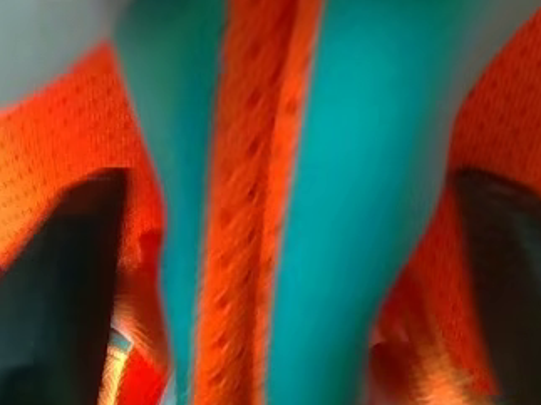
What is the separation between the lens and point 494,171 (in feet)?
0.373

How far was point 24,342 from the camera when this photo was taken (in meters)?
0.075

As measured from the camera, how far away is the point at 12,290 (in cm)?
8.3

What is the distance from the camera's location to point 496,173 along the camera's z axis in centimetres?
11.4

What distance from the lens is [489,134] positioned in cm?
11.2

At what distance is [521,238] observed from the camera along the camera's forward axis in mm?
96
